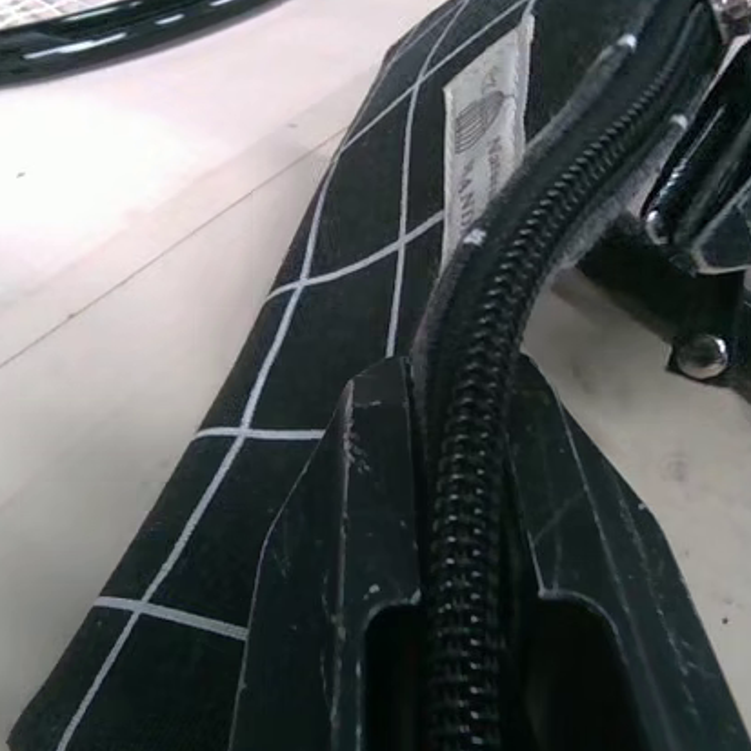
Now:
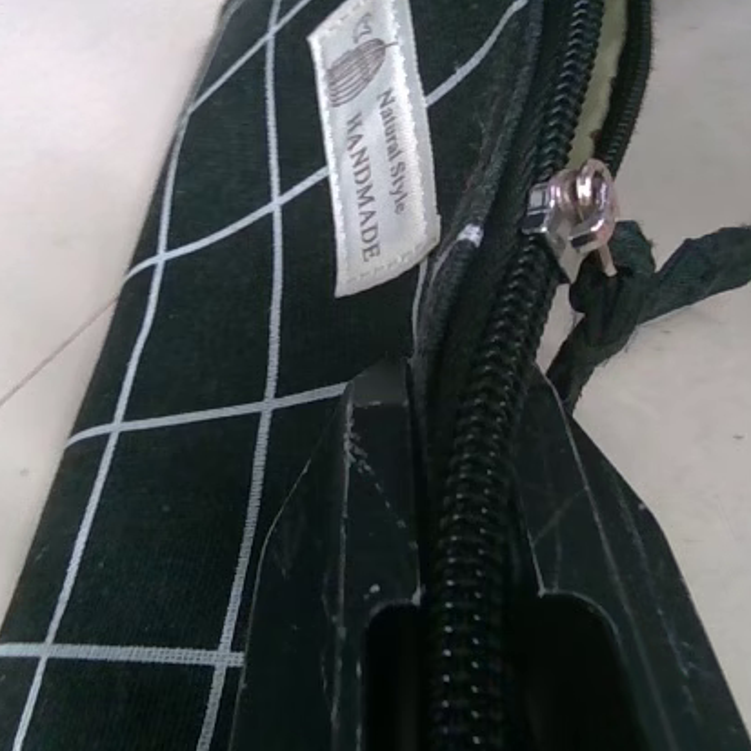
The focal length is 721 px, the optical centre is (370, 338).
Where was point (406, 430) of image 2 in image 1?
on the gripper
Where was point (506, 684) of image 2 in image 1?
on the gripper
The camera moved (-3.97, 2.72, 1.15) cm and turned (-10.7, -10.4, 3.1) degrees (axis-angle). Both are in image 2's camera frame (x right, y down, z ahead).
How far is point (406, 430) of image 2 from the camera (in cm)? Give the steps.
Same point in image 1: it moves with the camera, so can't triangulate
Depth by eye ≈ 7.1 cm
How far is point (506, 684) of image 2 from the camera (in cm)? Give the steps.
Same point in image 1: it moves with the camera, so can't triangulate
Depth by eye ≈ 5.9 cm
